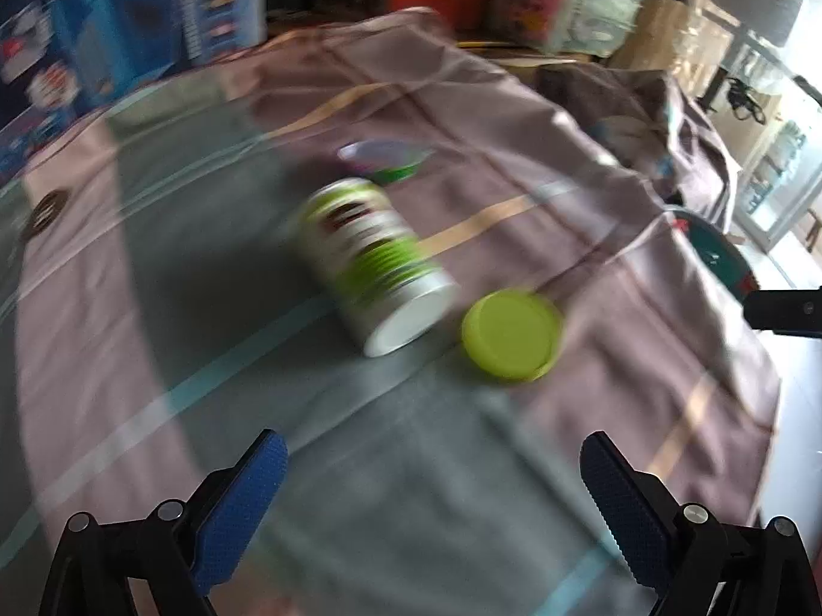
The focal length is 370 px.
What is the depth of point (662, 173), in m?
0.42
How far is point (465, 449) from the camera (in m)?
0.18
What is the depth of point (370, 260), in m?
0.17
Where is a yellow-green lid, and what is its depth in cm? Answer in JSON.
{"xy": [509, 330], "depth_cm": 20.6}
